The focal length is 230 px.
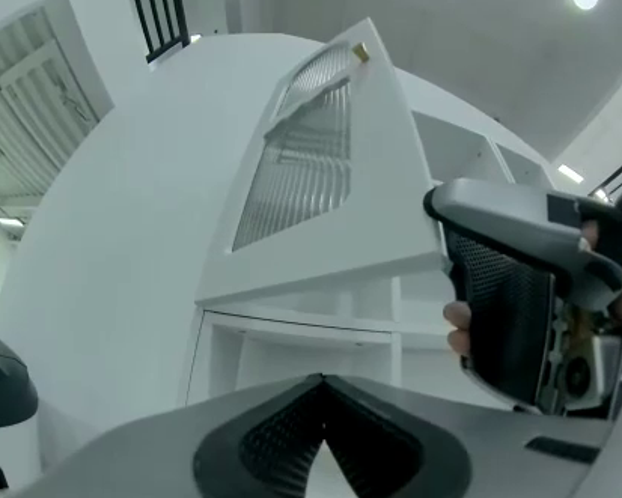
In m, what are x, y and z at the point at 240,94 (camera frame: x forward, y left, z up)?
(0.989, 0.353, 0.768)

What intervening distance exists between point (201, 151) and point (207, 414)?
0.917 m

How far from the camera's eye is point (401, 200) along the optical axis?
0.147m

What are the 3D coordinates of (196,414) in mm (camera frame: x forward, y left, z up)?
(62, 39, -56)

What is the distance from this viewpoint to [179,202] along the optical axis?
0.675 meters

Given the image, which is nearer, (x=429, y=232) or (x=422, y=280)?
(x=429, y=232)

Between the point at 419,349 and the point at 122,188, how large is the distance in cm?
110.7

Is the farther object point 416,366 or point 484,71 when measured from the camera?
point 484,71

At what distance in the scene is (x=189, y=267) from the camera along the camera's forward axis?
58.2cm

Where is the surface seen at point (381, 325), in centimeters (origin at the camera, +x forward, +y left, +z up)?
(29.7, -9.8, -10.7)

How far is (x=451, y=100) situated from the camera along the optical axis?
126.1 centimetres

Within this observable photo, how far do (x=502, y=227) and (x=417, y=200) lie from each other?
57 mm

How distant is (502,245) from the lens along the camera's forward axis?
9.1 cm

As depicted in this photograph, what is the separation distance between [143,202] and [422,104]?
1.446 meters

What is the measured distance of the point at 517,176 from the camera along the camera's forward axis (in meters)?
0.658

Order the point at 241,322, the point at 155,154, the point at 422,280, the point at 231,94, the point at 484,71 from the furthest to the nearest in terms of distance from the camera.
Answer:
1. the point at 484,71
2. the point at 231,94
3. the point at 155,154
4. the point at 422,280
5. the point at 241,322

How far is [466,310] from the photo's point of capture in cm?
11.1

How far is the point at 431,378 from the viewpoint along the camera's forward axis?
48.5 cm

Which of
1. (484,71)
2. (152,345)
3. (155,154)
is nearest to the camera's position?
(152,345)

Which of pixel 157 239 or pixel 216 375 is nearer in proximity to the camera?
pixel 216 375

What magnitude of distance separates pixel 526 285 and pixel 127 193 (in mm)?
1009

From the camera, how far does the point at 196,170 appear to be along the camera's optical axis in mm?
737

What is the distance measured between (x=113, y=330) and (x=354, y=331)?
635 millimetres
